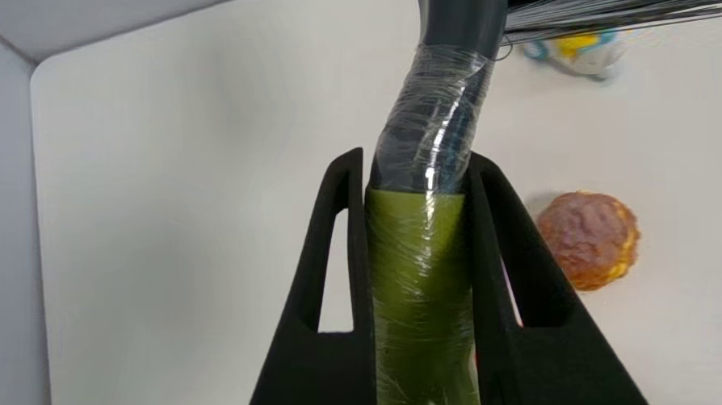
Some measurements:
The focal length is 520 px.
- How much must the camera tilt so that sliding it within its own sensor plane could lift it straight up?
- 71 degrees.
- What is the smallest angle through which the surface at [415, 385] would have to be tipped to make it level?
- 21 degrees.
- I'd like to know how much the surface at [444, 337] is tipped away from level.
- 36 degrees.
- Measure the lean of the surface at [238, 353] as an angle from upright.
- 90 degrees.
